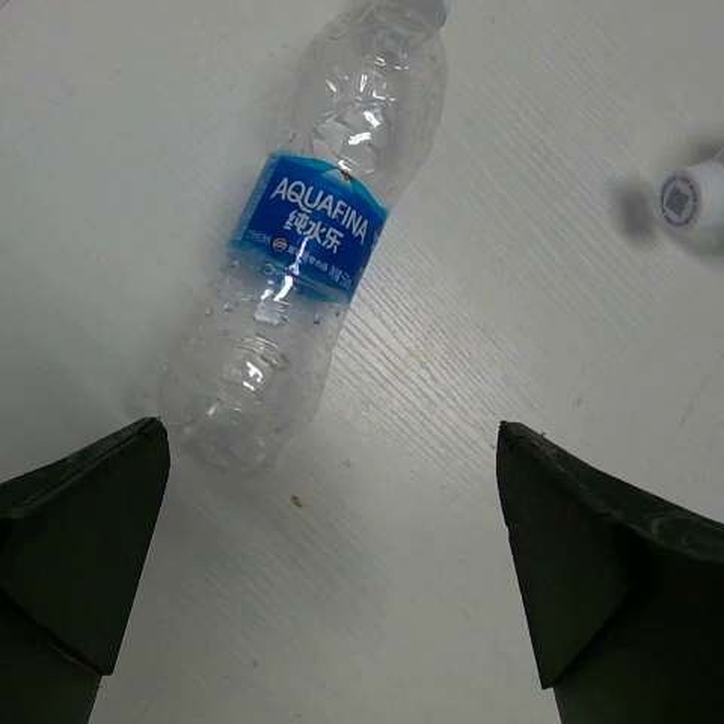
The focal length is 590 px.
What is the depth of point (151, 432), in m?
0.140
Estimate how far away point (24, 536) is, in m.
0.087
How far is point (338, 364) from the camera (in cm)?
28.6
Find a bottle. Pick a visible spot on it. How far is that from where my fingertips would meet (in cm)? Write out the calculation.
Where the fingertips would meet: at (329, 434), depth ≈ 14.9 cm
Bottle: at (239, 391), depth ≈ 22.3 cm
Forward = object depth − fingertip depth = 22.3 − 14.9 = 7.4 cm
Right of the fingertips ≈ -3.7 cm
Down from the fingertips ≈ -0.8 cm
Straight-line distance = √(forward² + right² + down²) = √(7.4² + (-3.7)² + (-0.8)²) = 8.3 cm
